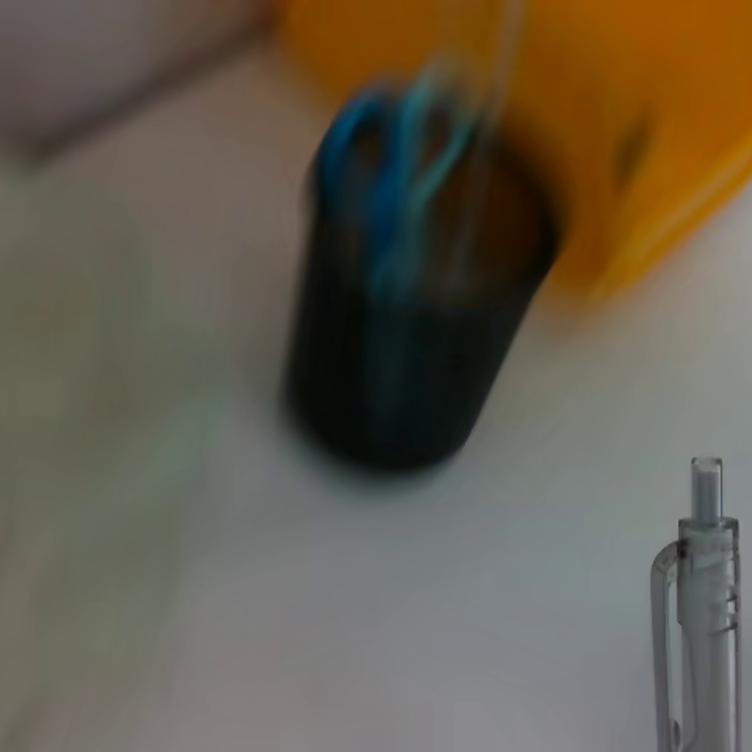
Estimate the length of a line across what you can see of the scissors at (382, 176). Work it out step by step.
Real size: about 3.6 cm
Edge pixels: (320, 152), (434, 196)
Size in the image = sqrt((434 - 320)^2 + (196 - 152)^2) = 122 px
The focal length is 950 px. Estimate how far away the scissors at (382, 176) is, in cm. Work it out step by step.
Depth = focal length * real size / size in the image = 950 * 3.6 / 122 = 28.0 cm
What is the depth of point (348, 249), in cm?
27.9
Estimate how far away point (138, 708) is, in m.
0.29
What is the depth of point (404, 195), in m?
0.28
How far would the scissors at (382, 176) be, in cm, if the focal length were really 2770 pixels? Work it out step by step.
Depth = focal length * real size / size in the image = 2770 * 3.6 / 122 = 81.7 cm
